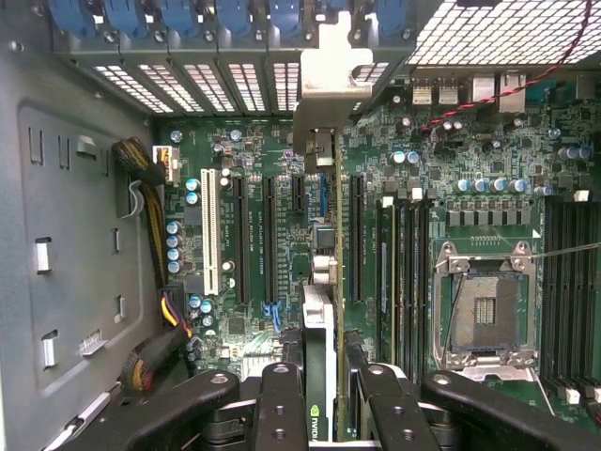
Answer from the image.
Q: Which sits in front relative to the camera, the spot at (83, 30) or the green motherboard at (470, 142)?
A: Pretty sure it's the spot at (83, 30).
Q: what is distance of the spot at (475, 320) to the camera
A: 27.0 cm from the camera.
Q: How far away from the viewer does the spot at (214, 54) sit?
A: Approximately 15.4 cm.
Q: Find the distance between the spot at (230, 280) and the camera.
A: 26.5 cm or so.
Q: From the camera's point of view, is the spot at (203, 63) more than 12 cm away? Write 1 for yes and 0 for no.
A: 1
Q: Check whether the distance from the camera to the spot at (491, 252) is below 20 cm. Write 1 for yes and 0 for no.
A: 0
